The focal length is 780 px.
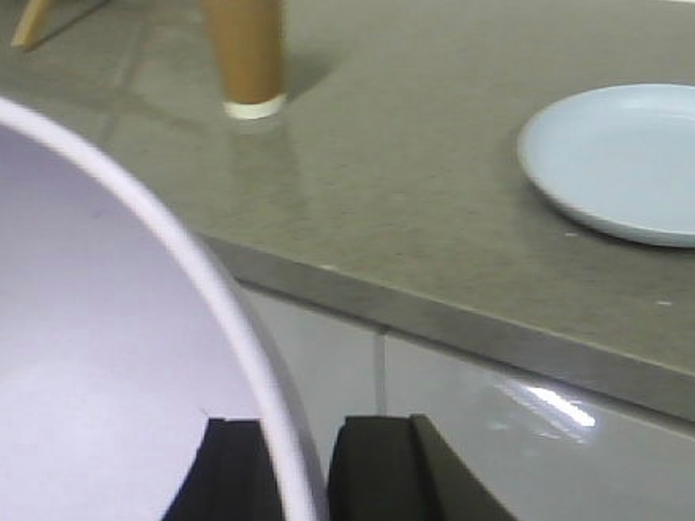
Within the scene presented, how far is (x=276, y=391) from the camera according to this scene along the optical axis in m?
0.096

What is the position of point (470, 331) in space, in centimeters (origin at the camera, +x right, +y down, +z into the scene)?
(8.6, 5.0, 54.8)

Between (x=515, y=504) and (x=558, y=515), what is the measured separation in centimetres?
3.3

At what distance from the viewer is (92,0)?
3.575 ft

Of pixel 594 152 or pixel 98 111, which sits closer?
pixel 594 152

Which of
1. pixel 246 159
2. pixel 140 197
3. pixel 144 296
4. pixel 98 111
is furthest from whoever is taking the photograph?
pixel 98 111

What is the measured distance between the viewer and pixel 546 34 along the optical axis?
888 mm

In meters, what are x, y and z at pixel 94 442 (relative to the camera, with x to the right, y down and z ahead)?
(-0.050, 0.036, 0.155)

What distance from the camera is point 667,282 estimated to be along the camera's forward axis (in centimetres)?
54.6

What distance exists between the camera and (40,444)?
0.517 feet

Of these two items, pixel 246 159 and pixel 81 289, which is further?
pixel 246 159

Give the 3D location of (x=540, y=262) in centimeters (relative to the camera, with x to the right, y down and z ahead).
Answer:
(14.0, 0.1, 57.6)

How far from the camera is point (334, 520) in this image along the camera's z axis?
0.095 m

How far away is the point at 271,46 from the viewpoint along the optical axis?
74.3 cm

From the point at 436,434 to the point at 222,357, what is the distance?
4.4 cm

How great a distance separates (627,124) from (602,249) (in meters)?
0.154

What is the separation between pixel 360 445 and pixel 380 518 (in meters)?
0.017

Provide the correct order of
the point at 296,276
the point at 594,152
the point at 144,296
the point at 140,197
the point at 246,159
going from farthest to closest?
the point at 246,159
the point at 594,152
the point at 296,276
the point at 144,296
the point at 140,197

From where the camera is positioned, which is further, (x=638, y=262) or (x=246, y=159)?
(x=246, y=159)

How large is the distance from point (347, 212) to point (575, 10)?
1.536ft

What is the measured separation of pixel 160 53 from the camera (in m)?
0.939

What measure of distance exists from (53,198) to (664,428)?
482 mm

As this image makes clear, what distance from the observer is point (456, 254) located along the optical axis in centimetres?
58.9
